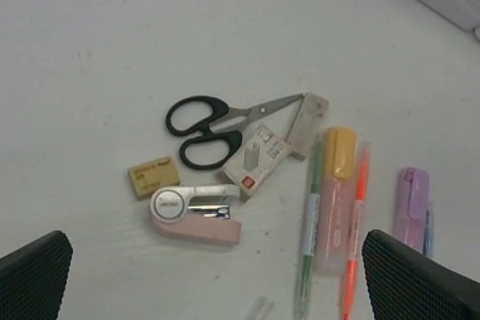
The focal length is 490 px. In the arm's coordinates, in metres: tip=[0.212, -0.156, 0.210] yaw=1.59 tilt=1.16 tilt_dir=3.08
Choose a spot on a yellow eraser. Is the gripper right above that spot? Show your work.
Yellow eraser: pixel (155, 174)
Going straight down, the gripper lands at: (161, 311)
Offset right in the picture ≈ -0.009 m
Offset up in the picture ≈ 0.093 m
Picture right, in the arm's axes = (cos(yaw), sin(yaw)) = (cos(1.59), sin(1.59)) = (-0.019, 1.000)
Picture up, in the arm's axes = (-sin(yaw), cos(yaw)) = (-1.000, -0.019)
Move = offset right · picture right + offset up · picture up = -0.009 · (-0.019, 1.000) + 0.093 · (-1.000, -0.019) = (-0.093, -0.011) m
New position = tip + move = (0.212, -0.156) + (-0.093, -0.011) = (0.119, -0.167) m
Distance to move = √((-0.093)² + (-0.011)²) = 0.094 m
Lined up (within 0.02 m)? 0.094 ≥ 0.02, so no
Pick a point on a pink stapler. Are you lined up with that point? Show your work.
Pink stapler: pixel (185, 212)
Going straight down, the gripper lands at: (161, 311)
Offset right in the picture ≈ 0.011 m
Offset up in the picture ≈ 0.064 m
Picture right, in the arm's axes = (cos(yaw), sin(yaw)) = (cos(1.59), sin(1.59)) = (-0.019, 1.000)
Picture up, in the arm's axes = (-sin(yaw), cos(yaw)) = (-1.000, -0.019)
Move = offset right · picture right + offset up · picture up = 0.011 · (-0.019, 1.000) + 0.064 · (-1.000, -0.019) = (-0.064, 0.010) m
New position = tip + move = (0.212, -0.156) + (-0.064, 0.010) = (0.148, -0.146) m
Distance to move = √((-0.064)² + 0.010²) = 0.065 m
Lined up (within 0.02 m)? 0.065 ≥ 0.02, so no
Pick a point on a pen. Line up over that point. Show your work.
Pen: pixel (350, 275)
Going straight down, the gripper lands at: (161, 311)
Offset right in the picture ≈ 0.141 m
Offset up in the picture ≈ 0.028 m
Picture right, in the arm's axes = (cos(yaw), sin(yaw)) = (cos(1.59), sin(1.59)) = (-0.019, 1.000)
Picture up, in the arm's axes = (-sin(yaw), cos(yaw)) = (-1.000, -0.019)
Move = offset right · picture right + offset up · picture up = 0.141 · (-0.019, 1.000) + 0.028 · (-1.000, -0.019) = (-0.031, 0.140) m
New position = tip + move = (0.212, -0.156) + (-0.031, 0.140) = (0.181, -0.016) m
Distance to move = √((-0.031)² + 0.140²) = 0.143 m
Lined up before moving (within 0.02 m)? 0.143 ≥ 0.02, so no
